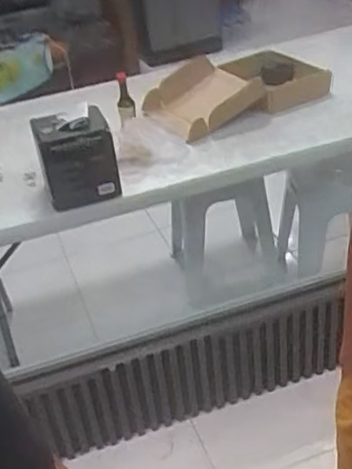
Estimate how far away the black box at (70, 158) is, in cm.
139.9
